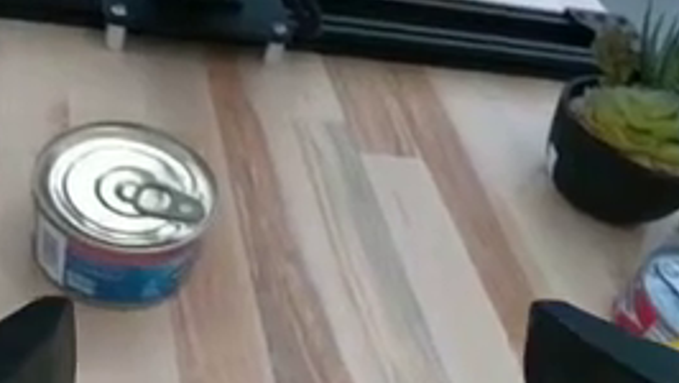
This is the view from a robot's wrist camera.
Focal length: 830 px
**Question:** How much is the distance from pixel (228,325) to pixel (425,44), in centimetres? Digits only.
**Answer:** 30.7

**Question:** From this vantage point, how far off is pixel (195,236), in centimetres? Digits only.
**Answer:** 36.5

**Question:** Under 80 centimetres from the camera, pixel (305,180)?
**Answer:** yep

